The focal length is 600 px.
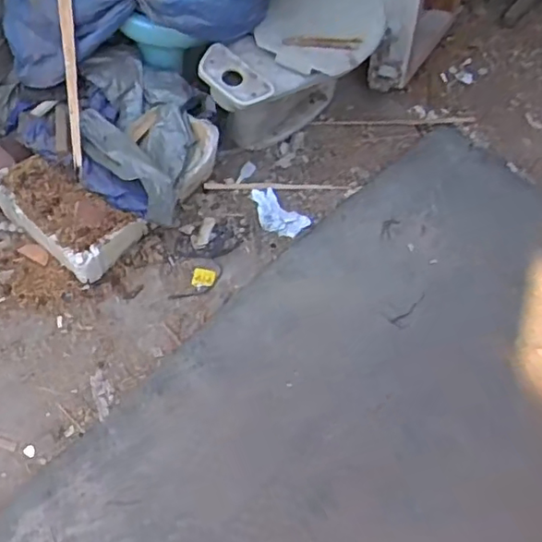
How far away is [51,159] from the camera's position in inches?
60.91

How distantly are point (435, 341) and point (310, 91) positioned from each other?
89.6cm

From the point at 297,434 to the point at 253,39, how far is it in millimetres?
994

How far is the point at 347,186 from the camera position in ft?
6.04

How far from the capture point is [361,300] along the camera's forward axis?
164.2 cm

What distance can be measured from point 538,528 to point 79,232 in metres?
1.29

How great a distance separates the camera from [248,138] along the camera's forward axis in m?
1.87

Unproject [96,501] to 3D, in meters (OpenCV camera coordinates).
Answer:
(-0.398, 0.519, 1.311)

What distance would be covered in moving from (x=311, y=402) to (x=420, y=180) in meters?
0.80

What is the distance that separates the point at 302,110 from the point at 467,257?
26.34 inches

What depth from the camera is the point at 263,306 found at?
5.306 ft

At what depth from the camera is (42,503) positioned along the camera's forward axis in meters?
1.30

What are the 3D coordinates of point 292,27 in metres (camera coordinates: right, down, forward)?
(0.044, -0.611, 1.496)

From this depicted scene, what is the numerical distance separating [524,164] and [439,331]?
0.71 m

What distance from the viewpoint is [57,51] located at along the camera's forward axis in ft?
4.97

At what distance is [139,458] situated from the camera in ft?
4.47

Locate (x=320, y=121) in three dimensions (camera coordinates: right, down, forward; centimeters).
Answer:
(14.8, -48.8, 196.4)

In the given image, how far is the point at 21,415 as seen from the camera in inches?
55.13
